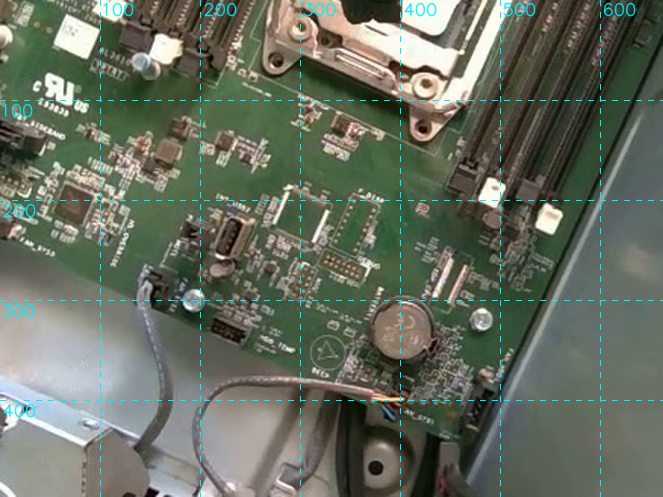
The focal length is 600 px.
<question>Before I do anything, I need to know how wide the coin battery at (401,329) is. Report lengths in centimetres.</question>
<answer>2.2 centimeters</answer>
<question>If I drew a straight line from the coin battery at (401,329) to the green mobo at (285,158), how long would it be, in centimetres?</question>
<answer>7.2 centimeters</answer>
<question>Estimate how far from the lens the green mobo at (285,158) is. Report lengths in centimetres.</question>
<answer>20.8 centimeters</answer>
